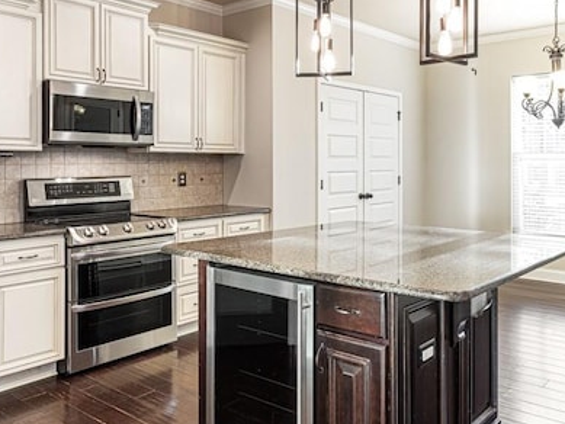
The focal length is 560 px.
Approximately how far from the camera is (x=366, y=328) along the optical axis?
197cm

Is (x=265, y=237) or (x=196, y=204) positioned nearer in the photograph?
(x=265, y=237)

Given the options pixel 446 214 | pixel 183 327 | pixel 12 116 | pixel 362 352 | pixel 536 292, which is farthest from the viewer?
pixel 446 214

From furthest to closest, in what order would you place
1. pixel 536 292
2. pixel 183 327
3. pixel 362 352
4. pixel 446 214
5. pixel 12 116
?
pixel 446 214 → pixel 536 292 → pixel 183 327 → pixel 12 116 → pixel 362 352

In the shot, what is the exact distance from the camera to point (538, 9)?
5.23 meters

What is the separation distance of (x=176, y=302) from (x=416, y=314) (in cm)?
267

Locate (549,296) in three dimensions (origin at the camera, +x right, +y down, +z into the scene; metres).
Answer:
(2.67, 0.85, 5.42)

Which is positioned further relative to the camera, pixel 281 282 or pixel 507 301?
pixel 507 301

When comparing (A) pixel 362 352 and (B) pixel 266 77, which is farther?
(B) pixel 266 77

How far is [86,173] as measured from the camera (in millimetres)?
4357

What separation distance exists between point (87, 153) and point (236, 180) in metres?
1.37

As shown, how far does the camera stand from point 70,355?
12.0 ft

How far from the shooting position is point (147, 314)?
4038 mm

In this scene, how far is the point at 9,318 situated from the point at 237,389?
1.70 metres

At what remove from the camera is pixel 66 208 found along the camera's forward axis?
164 inches

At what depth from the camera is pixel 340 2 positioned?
16.9 feet

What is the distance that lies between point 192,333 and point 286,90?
7.35 feet

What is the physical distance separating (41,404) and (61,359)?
42 centimetres

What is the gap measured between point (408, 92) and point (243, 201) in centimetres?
277

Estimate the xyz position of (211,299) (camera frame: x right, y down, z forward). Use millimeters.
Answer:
(-308, 386, 2502)

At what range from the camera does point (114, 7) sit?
4.09 meters

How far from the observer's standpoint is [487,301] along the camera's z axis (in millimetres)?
2458

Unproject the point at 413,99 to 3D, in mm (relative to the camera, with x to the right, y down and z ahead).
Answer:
(1608, -1381, 6790)
